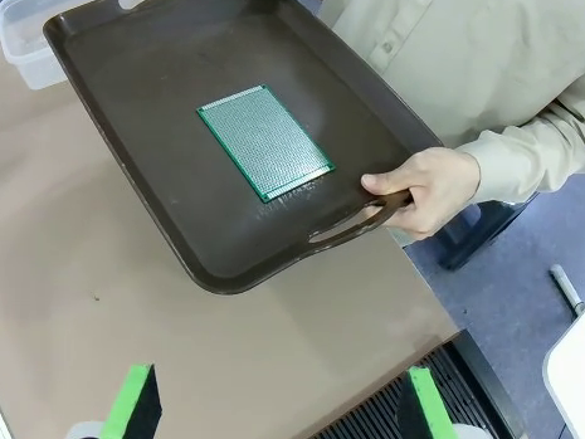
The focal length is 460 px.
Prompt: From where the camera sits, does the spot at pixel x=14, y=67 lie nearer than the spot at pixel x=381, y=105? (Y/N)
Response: N

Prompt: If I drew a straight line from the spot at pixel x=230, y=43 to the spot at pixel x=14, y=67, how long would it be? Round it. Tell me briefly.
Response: Approximately 46cm.

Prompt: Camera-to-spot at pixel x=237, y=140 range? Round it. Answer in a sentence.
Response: That's 46cm.

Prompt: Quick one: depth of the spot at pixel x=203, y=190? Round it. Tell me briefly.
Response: 42cm from the camera.

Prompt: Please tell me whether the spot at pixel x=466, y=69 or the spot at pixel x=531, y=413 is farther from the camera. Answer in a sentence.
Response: The more distant is the spot at pixel x=531, y=413.

